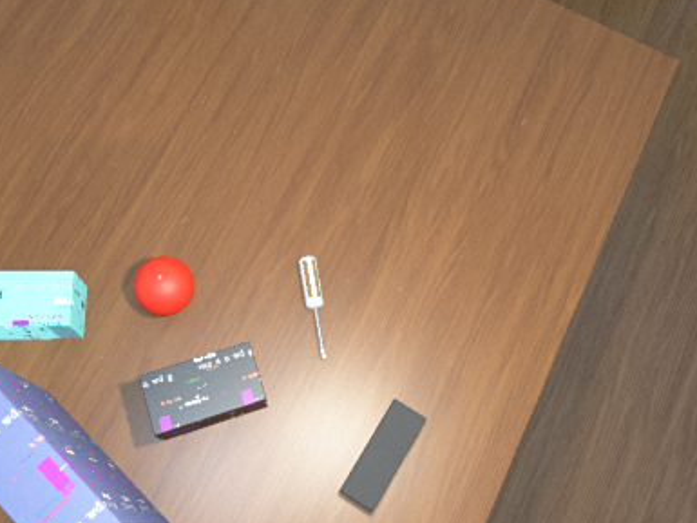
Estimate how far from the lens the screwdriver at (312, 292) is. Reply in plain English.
About 1062 mm from the camera.
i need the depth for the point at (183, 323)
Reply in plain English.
About 1064 mm from the camera.
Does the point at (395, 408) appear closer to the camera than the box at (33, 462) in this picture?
nope
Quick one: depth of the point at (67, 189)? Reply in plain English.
Close to 1097 mm.
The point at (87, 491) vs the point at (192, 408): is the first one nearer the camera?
yep
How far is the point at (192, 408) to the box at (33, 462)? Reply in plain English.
roughly 271 mm
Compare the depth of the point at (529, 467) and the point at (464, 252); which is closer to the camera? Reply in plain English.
It looks like the point at (464, 252) is nearer.
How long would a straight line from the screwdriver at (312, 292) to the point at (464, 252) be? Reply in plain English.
It's about 191 mm.
